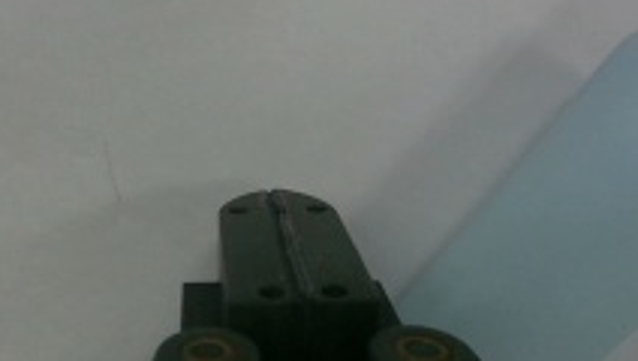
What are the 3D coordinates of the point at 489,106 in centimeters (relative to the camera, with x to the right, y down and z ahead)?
(2.9, -1.3, 12.0)

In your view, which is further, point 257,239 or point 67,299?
point 67,299

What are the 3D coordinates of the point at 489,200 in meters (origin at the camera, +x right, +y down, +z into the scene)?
(0.029, 0.004, 0.119)

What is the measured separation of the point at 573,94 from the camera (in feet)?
0.40

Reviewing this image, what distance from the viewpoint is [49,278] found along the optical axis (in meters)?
0.11

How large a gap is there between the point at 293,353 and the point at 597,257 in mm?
66

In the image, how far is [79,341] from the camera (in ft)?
0.35

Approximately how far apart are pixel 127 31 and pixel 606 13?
8.5 centimetres

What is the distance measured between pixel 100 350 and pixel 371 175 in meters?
0.06

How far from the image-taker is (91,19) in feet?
0.37

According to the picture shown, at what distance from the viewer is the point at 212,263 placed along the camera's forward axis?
0.11m

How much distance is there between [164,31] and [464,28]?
0.175ft

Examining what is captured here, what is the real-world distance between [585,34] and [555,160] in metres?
0.02

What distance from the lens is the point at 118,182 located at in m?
0.11

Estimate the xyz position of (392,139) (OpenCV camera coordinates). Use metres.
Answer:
(0.012, -0.007, 0.118)

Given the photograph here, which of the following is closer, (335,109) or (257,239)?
(257,239)

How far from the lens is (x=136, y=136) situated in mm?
112

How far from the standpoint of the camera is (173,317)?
11.0 centimetres

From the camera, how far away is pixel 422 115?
0.390 ft
